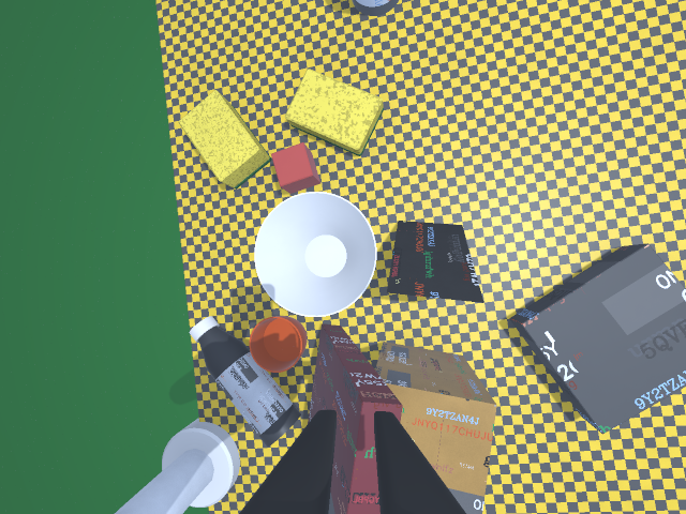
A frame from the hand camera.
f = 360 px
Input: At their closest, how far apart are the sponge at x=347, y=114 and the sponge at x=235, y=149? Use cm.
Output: 4
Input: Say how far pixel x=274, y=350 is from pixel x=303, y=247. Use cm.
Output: 12
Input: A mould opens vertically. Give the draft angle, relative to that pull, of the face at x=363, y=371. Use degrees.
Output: 0
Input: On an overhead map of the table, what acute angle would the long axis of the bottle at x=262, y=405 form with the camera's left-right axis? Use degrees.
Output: 48
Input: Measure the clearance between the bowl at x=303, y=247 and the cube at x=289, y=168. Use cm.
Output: 3
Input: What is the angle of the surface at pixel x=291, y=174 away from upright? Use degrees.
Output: 90
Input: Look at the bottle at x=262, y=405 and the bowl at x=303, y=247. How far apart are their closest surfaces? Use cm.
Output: 8
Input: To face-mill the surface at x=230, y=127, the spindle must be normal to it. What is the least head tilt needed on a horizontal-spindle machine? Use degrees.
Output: 90
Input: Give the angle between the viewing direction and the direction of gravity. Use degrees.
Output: 10
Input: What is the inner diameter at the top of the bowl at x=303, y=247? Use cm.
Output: 12
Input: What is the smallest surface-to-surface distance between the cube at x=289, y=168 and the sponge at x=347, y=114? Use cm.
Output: 2
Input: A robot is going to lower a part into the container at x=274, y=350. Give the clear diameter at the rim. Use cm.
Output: 6
